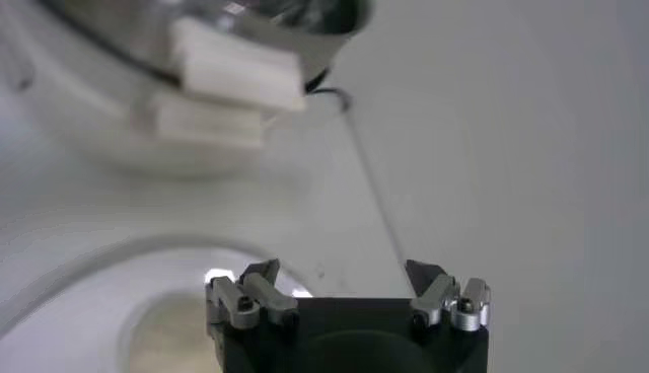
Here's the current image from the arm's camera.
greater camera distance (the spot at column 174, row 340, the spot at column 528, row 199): The spot at column 528, row 199.
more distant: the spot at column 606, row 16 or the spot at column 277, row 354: The spot at column 606, row 16.
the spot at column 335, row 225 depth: 402 millimetres.
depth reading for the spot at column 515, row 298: 395 millimetres.
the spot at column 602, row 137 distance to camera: 324 millimetres.
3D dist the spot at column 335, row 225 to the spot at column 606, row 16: 351 millimetres.
